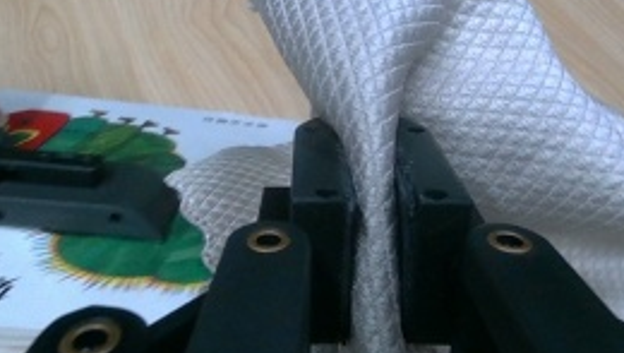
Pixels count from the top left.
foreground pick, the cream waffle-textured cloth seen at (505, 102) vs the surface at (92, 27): cream waffle-textured cloth seen at (505, 102)
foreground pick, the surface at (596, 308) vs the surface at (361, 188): surface at (596, 308)
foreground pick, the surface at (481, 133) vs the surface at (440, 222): surface at (440, 222)
